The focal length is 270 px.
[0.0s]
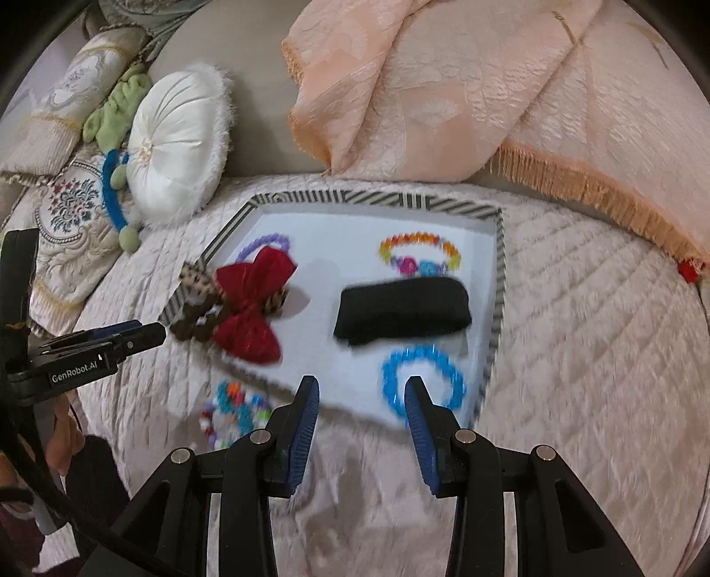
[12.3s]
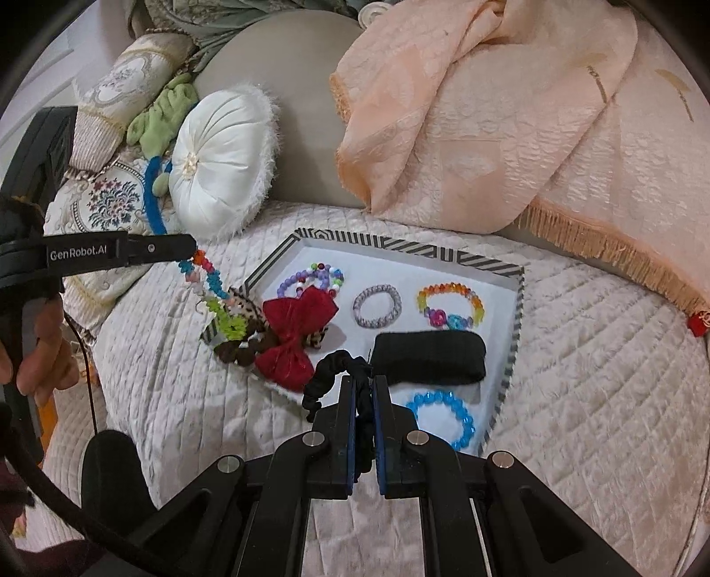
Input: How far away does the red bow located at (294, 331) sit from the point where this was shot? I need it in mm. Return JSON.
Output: {"value_mm": 274}
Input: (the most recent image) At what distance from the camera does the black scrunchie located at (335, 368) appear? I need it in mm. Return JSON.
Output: {"value_mm": 132}
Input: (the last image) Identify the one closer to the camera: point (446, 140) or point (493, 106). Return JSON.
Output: {"value": "point (493, 106)"}
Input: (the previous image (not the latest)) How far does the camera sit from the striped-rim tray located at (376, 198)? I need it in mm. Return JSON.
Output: {"value_mm": 291}
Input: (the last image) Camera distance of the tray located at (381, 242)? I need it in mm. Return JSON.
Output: {"value_mm": 348}
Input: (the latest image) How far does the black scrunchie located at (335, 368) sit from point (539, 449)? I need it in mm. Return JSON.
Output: {"value_mm": 196}
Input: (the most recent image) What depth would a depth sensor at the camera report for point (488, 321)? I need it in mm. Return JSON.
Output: {"value_mm": 270}
